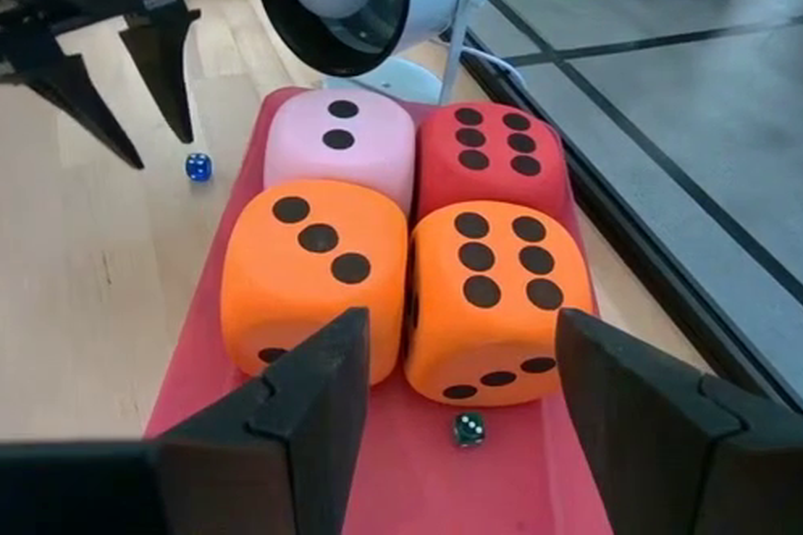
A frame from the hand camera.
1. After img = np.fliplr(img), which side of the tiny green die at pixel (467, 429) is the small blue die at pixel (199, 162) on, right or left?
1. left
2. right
2
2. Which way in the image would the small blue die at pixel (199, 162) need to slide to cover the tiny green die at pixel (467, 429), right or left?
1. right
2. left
1
